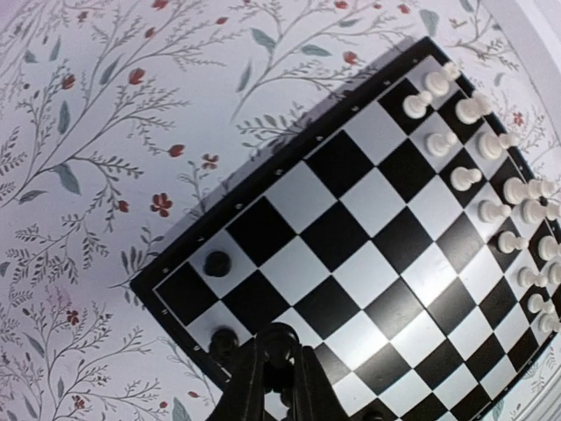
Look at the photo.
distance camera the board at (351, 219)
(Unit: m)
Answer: Around 0.178 m
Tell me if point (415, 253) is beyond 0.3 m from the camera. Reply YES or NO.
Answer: NO
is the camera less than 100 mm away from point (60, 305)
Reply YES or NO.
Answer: NO
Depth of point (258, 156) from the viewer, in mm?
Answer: Around 198 mm
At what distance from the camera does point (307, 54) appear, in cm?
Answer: Around 20.0 cm
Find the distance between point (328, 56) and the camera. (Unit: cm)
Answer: Around 20.0 cm
